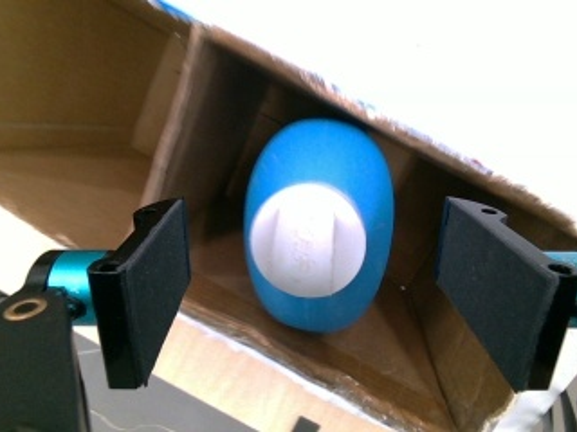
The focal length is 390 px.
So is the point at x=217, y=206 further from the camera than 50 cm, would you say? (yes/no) no
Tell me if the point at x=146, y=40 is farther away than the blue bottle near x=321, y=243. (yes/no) yes
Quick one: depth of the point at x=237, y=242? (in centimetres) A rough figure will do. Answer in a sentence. The point at x=237, y=242 has a depth from the camera of 24 cm.
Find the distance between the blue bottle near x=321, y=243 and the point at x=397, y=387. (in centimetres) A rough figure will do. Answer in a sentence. From the blue bottle near x=321, y=243 to the point at x=397, y=387 it is 8 cm.
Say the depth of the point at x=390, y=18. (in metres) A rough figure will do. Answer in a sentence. Looking through the camera, the point at x=390, y=18 is about 0.27 m away.
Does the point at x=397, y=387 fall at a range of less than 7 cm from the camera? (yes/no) no
